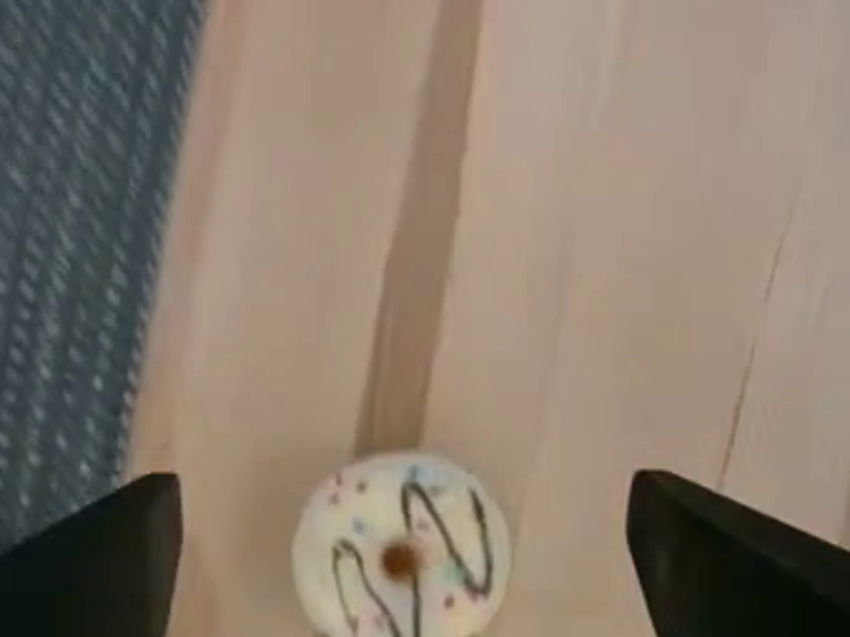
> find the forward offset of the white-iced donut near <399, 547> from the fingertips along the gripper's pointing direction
6 cm
